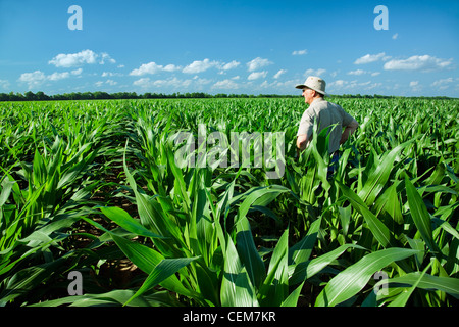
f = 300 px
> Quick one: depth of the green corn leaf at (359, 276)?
approximately 54.4 in
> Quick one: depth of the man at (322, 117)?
approximately 127.0 in
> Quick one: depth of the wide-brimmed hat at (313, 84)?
approximately 133.6 in
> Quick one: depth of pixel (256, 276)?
approximately 60.4 in
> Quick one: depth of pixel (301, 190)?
approximately 97.1 in
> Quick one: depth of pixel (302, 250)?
approximately 65.4 in
